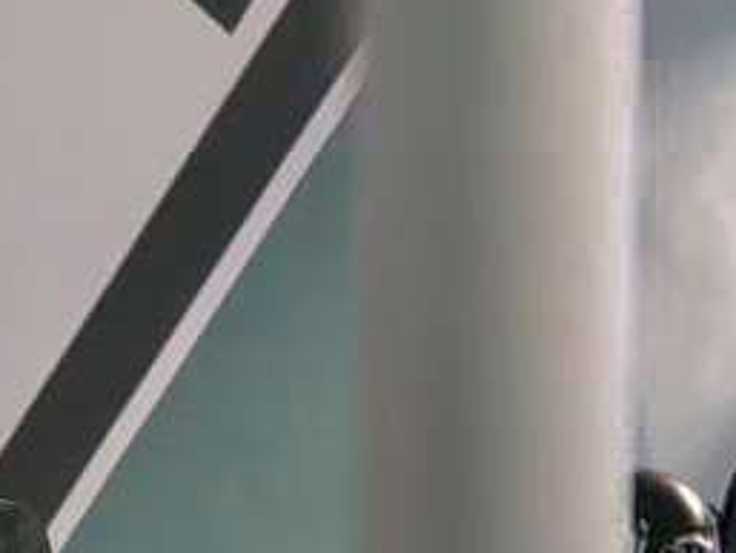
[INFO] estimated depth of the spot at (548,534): 6.6 cm
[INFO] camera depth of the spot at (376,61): 6.8 cm
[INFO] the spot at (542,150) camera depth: 6.5 cm
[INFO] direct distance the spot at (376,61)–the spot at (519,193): 1.1 cm
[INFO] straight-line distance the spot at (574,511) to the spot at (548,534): 0.2 cm
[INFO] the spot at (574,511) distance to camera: 6.6 cm
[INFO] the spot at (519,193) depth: 6.5 cm
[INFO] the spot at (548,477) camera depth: 6.6 cm
